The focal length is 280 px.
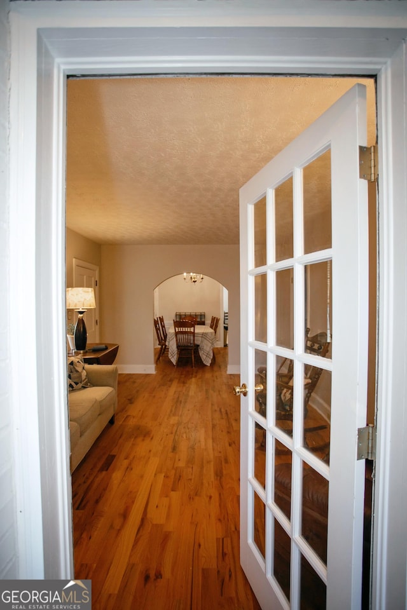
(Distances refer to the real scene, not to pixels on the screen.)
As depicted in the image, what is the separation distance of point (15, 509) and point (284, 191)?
1.31 metres

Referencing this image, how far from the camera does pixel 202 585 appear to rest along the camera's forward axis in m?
1.37

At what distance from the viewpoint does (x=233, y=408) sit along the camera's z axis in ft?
12.5

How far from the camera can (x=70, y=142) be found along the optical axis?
6.18ft

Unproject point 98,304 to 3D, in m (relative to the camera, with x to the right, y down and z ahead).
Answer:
(-2.13, -0.01, 5.60)

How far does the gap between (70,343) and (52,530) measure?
306 centimetres

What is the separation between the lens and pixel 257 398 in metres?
1.30

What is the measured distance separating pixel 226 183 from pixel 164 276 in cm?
329

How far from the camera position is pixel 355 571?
775 millimetres

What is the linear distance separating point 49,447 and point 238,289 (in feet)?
16.2

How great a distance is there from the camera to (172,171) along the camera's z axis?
7.72ft

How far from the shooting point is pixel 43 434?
2.34ft

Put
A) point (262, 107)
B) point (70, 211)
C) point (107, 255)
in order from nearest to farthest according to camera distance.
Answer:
point (262, 107)
point (70, 211)
point (107, 255)

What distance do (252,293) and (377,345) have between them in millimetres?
648

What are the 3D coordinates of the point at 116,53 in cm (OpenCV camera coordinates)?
(-24, -69, 76)

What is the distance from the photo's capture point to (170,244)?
5504 millimetres

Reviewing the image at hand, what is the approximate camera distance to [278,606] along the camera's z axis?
3.56 ft

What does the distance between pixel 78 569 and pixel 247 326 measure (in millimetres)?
1546

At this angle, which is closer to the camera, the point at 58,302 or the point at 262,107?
the point at 58,302

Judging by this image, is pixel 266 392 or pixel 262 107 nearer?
pixel 266 392

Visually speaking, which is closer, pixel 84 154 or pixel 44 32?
pixel 44 32

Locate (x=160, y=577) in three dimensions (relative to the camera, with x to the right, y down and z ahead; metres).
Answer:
(-0.22, 1.40, 1.41)

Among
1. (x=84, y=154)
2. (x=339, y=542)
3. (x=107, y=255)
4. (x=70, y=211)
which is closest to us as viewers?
(x=339, y=542)
